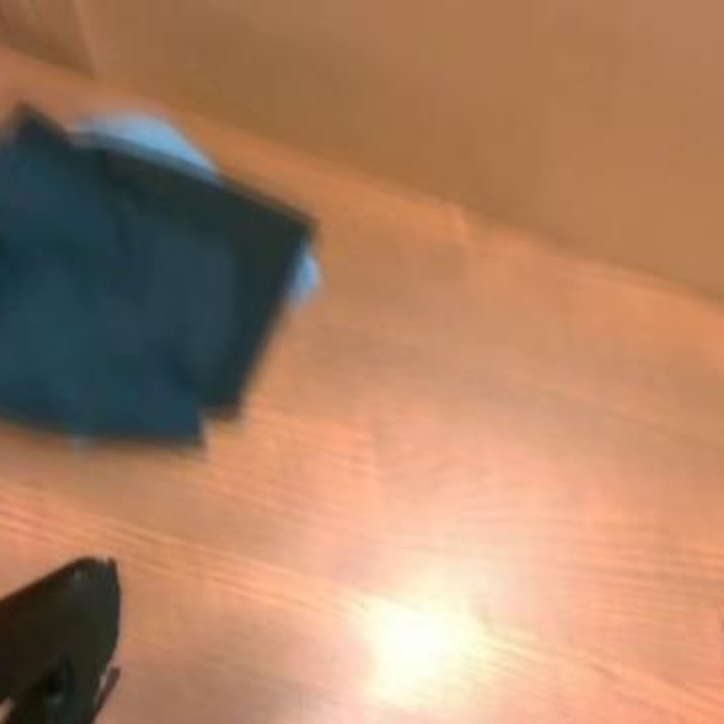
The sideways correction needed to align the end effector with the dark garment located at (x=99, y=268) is 23.0 centimetres to the left.
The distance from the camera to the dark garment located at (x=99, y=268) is 45.1 centimetres.
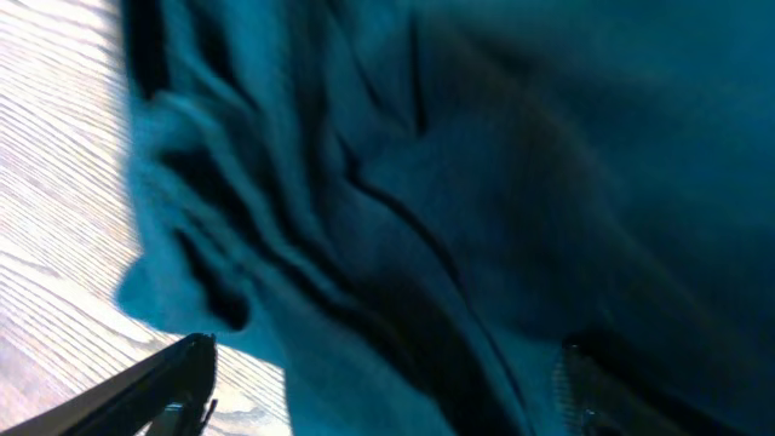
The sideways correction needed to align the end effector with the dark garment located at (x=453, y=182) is 2.1 centimetres to the right.
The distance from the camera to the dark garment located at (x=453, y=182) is 12.1 centimetres.
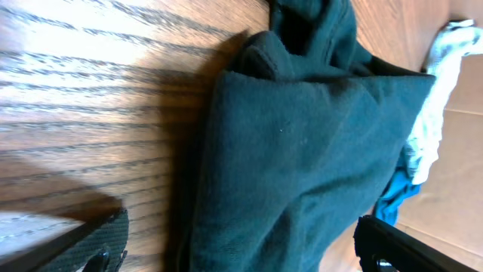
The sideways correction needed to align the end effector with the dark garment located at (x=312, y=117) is 2.5 centimetres to the right.
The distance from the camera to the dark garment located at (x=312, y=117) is 8.6 centimetres.
